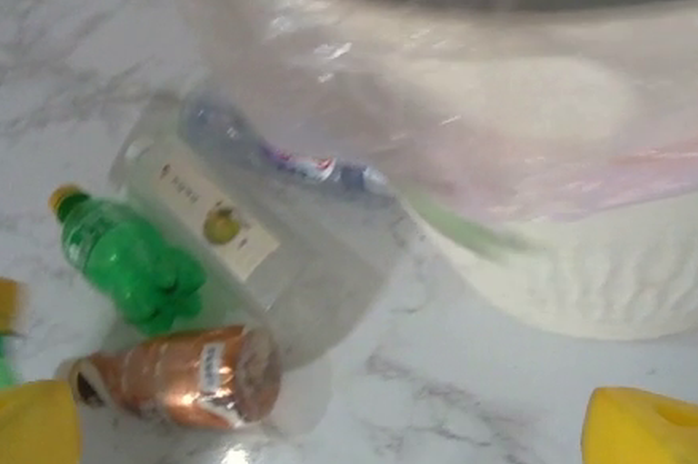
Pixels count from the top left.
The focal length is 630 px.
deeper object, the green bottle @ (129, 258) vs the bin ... the green bottle
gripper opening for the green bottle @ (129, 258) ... 58 mm
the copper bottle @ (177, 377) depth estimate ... 366 mm
